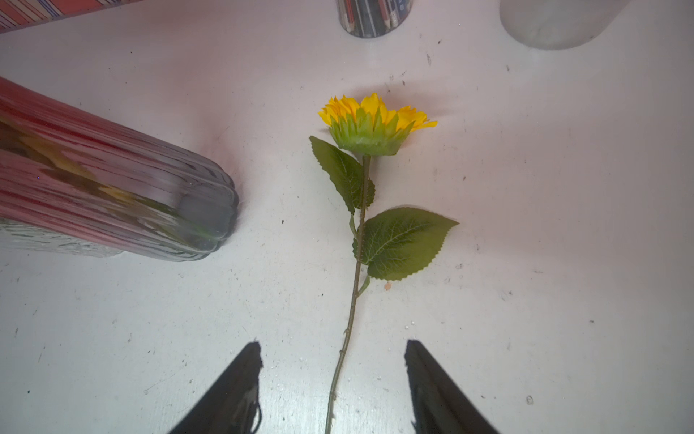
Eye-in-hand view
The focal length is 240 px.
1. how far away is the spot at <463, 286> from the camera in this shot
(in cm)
20.9 cm
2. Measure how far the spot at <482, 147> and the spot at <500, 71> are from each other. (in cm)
7.7 cm
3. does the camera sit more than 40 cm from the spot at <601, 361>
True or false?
False
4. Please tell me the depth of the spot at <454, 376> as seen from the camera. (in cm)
19.8 cm
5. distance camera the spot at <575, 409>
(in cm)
17.9 cm
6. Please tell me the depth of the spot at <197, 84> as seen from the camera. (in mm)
325 mm
